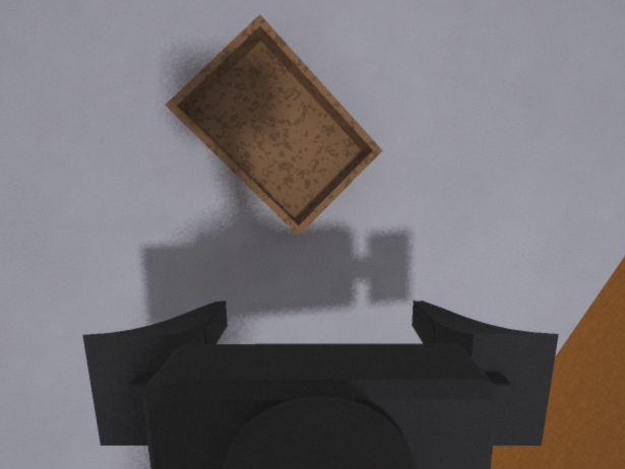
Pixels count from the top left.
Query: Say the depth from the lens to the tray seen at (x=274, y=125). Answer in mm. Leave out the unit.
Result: 192
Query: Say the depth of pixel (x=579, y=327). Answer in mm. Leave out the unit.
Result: 1022
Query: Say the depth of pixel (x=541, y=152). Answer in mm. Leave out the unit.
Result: 221
